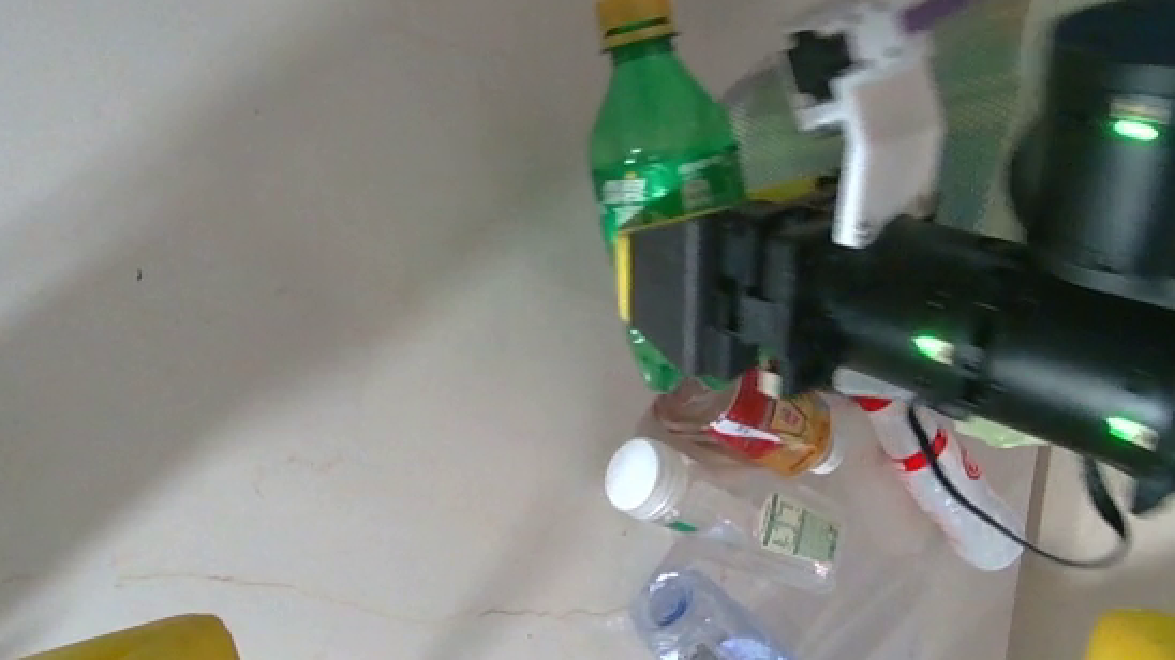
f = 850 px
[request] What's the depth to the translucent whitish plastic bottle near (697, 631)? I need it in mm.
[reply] The distance from the camera to the translucent whitish plastic bottle near (697, 631) is 429 millimeters.
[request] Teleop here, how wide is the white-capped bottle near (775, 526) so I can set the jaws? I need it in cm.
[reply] The true width of the white-capped bottle near (775, 526) is 4.3 centimeters.
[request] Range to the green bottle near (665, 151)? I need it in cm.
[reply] From the lens, the green bottle near (665, 151) is about 32.6 centimeters away.
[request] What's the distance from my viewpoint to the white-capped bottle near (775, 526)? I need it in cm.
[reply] The camera is separated from the white-capped bottle near (775, 526) by 45.7 centimeters.
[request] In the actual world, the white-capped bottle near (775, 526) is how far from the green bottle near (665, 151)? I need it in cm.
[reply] The direct distance between the white-capped bottle near (775, 526) and the green bottle near (665, 151) works out to 22.6 centimeters.
